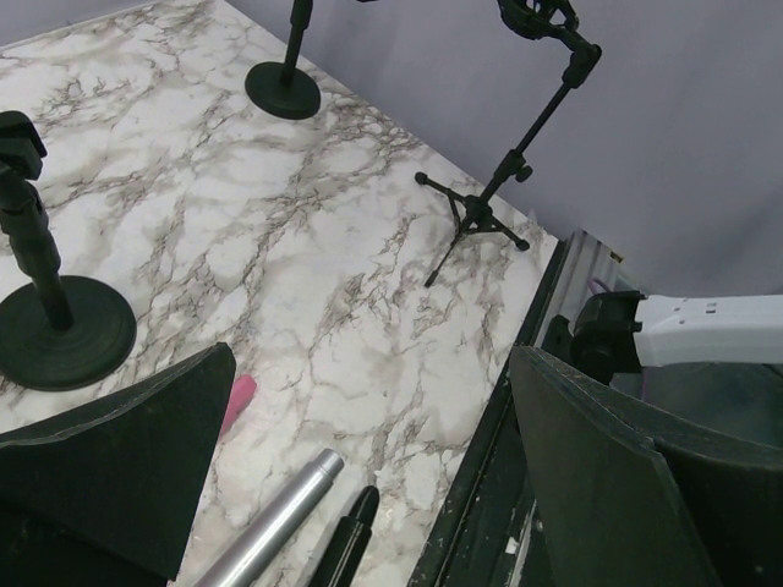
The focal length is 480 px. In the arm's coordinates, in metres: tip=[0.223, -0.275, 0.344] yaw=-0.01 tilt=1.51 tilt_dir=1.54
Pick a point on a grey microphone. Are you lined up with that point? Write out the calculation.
Grey microphone: pixel (248, 557)
Going straight down, the gripper lands at: (249, 531)
Gap right in the picture ≈ 0.002 m
Gap up in the picture ≈ -0.018 m
Picture right, in the arm's axes = (cos(yaw), sin(yaw)) = (cos(-0.01), sin(-0.01)) = (1.000, -0.010)
Picture up, in the arm's axes = (-sin(yaw), cos(yaw)) = (0.010, 1.000)
Move = gap right × picture right + gap up × picture up = 0.002 × (1.000, -0.010) + (-0.018) × (0.010, 1.000) = (0.002, -0.018) m
New position = tip + move = (0.223, -0.275) + (0.002, -0.018) = (0.225, -0.293) m
Distance to move = √(0.002² + (-0.018)²) = 0.018 m
Lined up (within 0.02 m)? 0.018 < 0.02, so yes
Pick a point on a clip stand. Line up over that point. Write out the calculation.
Clip stand: pixel (69, 327)
Going straight down, the gripper lands at: (249, 531)
Gap right in the picture ≈ -0.177 m
Gap up in the picture ≈ 0.147 m
Picture right, in the arm's axes = (cos(yaw), sin(yaw)) = (cos(-0.01), sin(-0.01)) = (1.000, -0.010)
Picture up, in the arm's axes = (-sin(yaw), cos(yaw)) = (0.010, 1.000)
Move = gap right × picture right + gap up × picture up = -0.177 × (1.000, -0.010) + 0.147 × (0.010, 1.000) = (-0.176, 0.149) m
New position = tip + move = (0.223, -0.275) + (-0.176, 0.149) = (0.047, -0.126) m
Distance to move = √((-0.176)² + 0.149²) = 0.231 m
Lined up to begin with (within 0.02 m)? 0.231 ≥ 0.02, so no
